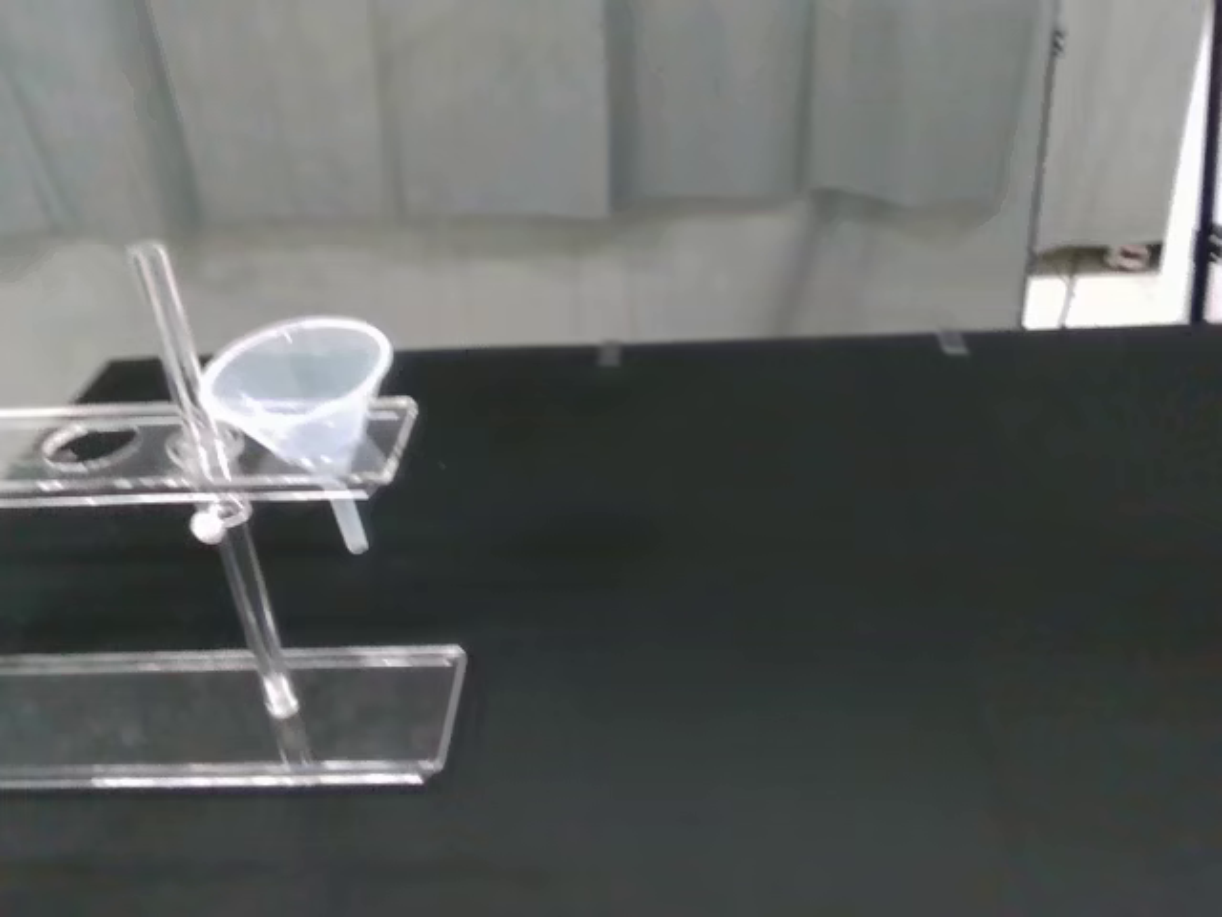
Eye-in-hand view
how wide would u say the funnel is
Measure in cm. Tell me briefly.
About 7.5 cm, judging by the image.
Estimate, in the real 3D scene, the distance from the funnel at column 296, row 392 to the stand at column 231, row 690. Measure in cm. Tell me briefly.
roughly 22.2 cm
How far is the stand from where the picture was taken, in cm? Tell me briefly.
Roughly 69.5 cm.
